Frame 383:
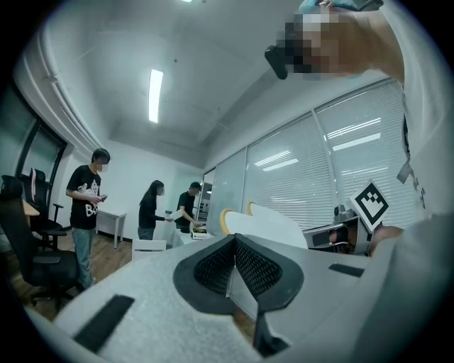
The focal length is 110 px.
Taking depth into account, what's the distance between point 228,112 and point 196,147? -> 5.5 feet
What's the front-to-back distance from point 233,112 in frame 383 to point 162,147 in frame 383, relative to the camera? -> 1.7 feet
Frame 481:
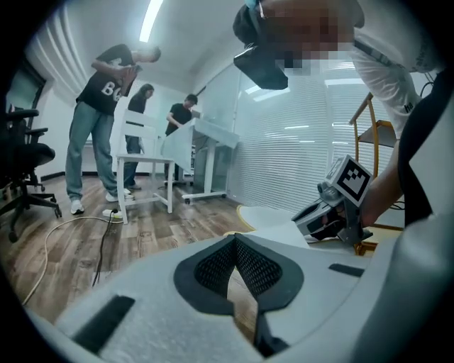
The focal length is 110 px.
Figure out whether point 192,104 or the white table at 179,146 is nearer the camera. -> the white table at 179,146
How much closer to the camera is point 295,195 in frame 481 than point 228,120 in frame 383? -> 5.6 feet
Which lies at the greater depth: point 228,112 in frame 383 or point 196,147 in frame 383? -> point 196,147 in frame 383
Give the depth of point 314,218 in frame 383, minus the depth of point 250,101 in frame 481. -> -1.5 feet
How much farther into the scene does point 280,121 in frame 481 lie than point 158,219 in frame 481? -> 0.8 feet
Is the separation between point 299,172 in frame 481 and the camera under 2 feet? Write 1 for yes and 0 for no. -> 0
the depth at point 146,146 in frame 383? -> 8.4 feet
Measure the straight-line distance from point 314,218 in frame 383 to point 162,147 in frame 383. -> 12.1 feet
